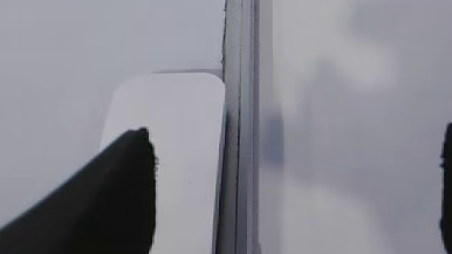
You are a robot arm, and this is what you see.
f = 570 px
The gap between the jaw tips and the eraser at (176,158) is about 18 centimetres.
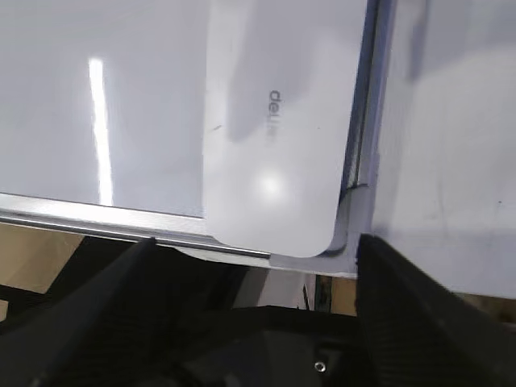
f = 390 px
The gap between the jaw tips and the eraser is about 6 centimetres.
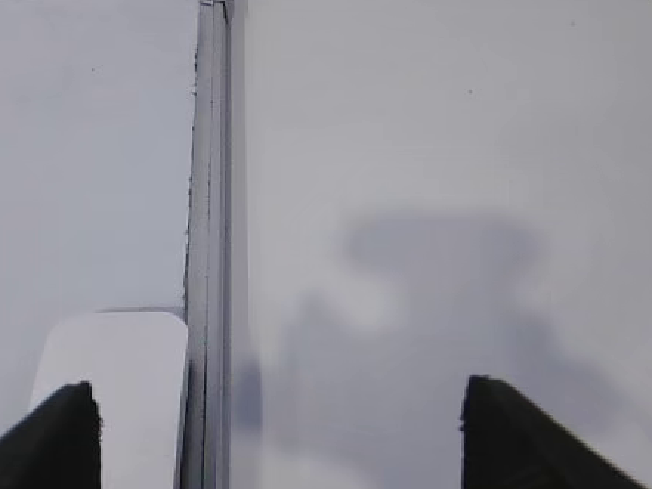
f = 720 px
The gap between the jaw tips and the eraser at (126,464) is about 17 centimetres.
